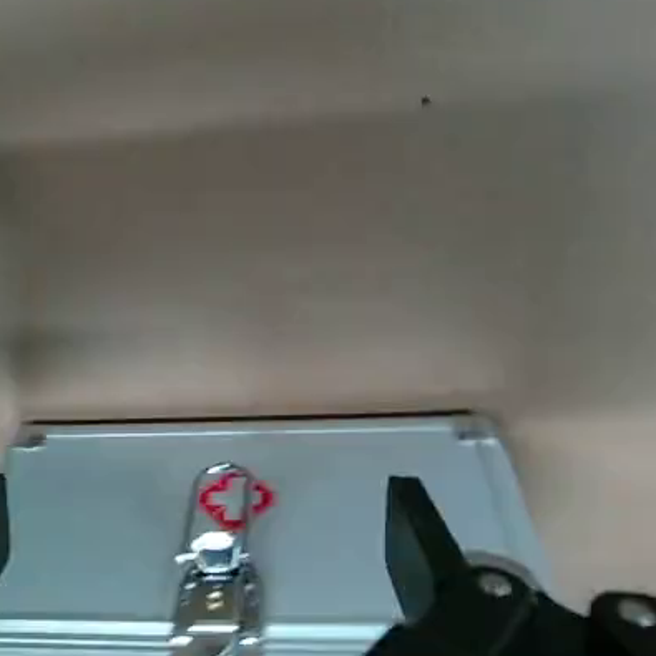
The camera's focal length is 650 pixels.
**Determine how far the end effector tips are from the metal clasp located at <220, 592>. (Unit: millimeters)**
104mm

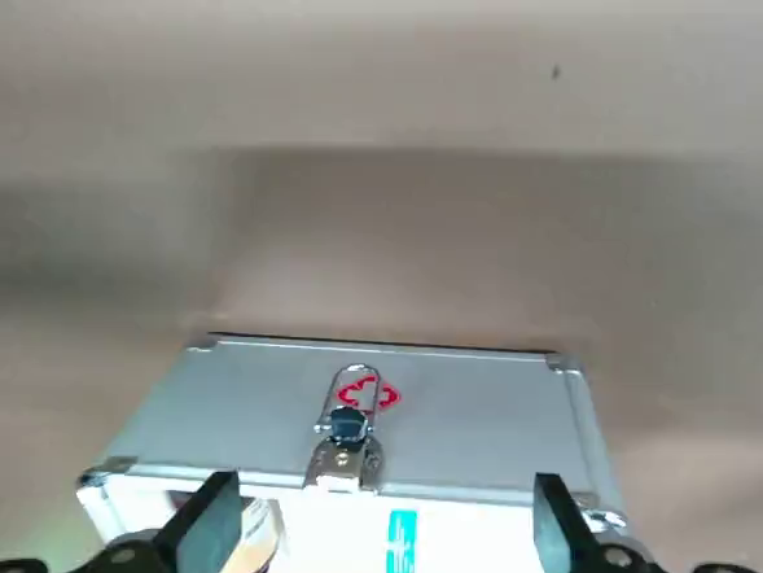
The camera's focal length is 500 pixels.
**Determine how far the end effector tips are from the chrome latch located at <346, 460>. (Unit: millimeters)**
71mm

